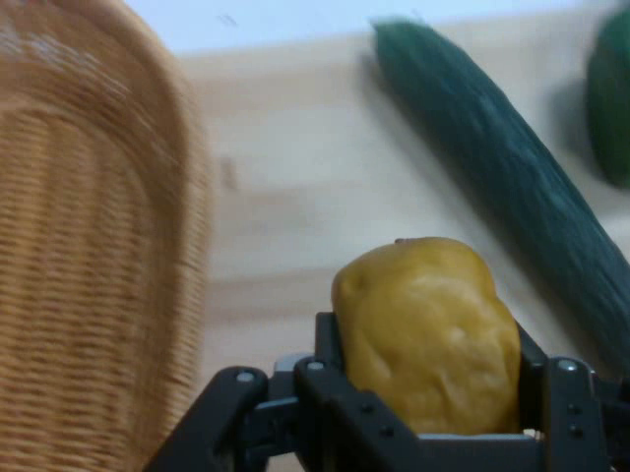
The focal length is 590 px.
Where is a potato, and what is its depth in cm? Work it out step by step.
Location: (428, 333)
Edges: (341, 336), (519, 336)
Span in pixels = 519 − 341 = 178 px
Real span ≈ 4.4 cm
Depth = focal length × real span ÷ span in pixels = 590 × 4.4 ÷ 178 = 14.6 cm
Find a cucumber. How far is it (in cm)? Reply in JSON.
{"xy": [512, 188], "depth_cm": 29.4}
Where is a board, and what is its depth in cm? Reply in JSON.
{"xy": [295, 197], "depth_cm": 32.1}
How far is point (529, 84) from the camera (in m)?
0.335
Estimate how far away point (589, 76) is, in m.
0.308
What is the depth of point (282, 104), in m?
0.339
